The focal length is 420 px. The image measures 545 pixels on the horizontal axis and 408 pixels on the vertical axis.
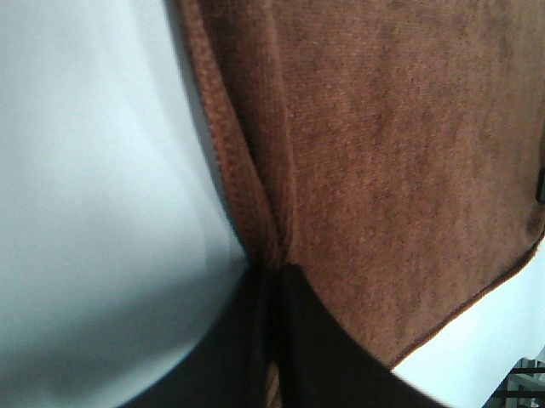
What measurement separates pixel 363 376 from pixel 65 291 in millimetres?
60

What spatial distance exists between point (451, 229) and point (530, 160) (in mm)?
109

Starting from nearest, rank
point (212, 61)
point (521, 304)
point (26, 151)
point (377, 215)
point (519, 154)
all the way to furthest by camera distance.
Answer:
point (26, 151)
point (212, 61)
point (377, 215)
point (519, 154)
point (521, 304)

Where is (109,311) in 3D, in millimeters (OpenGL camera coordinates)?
(-35, -28, -93)

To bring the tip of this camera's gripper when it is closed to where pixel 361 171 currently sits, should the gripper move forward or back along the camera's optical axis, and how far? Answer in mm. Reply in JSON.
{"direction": "forward", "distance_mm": 27}

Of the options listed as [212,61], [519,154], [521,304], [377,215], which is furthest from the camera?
[521,304]

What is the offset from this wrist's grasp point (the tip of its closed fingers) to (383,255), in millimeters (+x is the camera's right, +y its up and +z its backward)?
(44, 4, -44)

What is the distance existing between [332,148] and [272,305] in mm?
54

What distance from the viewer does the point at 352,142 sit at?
0.463 ft

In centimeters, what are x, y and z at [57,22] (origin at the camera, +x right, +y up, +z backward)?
(-3.9, 3.0, -7.8)

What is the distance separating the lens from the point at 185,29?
0.307 ft

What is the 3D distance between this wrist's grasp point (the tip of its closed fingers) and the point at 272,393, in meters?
0.030

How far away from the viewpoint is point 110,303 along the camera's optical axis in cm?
9.3

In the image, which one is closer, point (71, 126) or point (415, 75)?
point (71, 126)

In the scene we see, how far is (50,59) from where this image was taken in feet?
0.256

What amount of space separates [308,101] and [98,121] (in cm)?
6.1

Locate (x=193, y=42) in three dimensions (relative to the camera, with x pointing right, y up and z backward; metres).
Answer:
(-0.017, 0.032, -0.094)

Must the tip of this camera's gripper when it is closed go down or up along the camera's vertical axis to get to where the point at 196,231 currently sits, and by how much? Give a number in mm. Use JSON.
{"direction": "up", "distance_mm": 20}

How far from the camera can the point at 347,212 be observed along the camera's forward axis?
0.474ft

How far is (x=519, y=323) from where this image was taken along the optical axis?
12.14 inches

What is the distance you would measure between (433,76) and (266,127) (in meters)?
0.096

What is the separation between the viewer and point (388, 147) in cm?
15.7

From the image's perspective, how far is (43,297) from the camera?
83 millimetres

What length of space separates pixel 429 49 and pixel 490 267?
0.146 meters

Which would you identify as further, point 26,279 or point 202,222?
point 202,222

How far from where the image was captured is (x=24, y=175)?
7.8 centimetres

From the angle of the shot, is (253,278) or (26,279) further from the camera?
(253,278)
